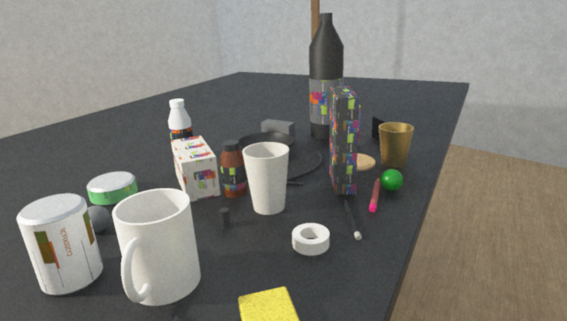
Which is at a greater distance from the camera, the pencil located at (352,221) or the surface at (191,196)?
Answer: the surface at (191,196)
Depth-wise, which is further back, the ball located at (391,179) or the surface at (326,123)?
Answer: the surface at (326,123)
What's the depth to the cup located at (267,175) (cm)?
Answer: 59.6 cm
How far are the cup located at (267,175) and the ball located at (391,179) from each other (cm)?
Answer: 23.7 cm
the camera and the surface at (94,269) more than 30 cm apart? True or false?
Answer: true
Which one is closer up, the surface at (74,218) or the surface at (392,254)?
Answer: the surface at (74,218)
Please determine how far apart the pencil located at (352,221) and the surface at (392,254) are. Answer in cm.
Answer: 8.7 cm
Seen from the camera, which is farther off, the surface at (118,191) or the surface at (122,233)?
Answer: the surface at (118,191)
